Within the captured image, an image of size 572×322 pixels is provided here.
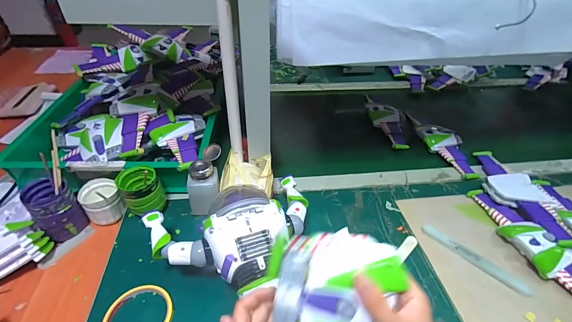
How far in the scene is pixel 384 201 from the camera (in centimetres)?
59.5

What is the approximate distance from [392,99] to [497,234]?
53.5cm

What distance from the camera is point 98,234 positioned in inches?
20.18

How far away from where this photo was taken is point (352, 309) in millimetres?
237

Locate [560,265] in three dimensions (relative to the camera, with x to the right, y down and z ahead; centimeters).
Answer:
(44.1, 16.8, 47.0)

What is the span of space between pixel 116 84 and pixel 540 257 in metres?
0.873

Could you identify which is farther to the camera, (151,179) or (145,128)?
(145,128)

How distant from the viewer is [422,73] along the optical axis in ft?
3.280

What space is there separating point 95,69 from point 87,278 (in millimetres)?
533

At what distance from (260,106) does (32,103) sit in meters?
0.688

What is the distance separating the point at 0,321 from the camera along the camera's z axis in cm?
40.3

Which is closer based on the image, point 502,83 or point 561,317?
point 561,317

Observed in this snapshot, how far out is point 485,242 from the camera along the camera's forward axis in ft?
1.727

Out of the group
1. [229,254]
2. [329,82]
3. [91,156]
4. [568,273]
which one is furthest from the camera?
[329,82]

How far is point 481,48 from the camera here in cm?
46.4

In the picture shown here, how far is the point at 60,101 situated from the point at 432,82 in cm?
106.0

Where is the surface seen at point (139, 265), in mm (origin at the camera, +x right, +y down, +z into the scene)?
(-232, 165, 463)

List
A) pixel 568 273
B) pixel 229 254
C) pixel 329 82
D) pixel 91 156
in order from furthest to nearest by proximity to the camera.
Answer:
pixel 329 82, pixel 91 156, pixel 568 273, pixel 229 254

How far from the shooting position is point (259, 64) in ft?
1.400

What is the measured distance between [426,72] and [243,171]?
2.632 feet

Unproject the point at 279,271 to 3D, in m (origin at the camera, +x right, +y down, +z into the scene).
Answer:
(-0.006, 0.095, 0.250)

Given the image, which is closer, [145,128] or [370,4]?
[370,4]

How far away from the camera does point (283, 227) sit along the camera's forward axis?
1.414ft
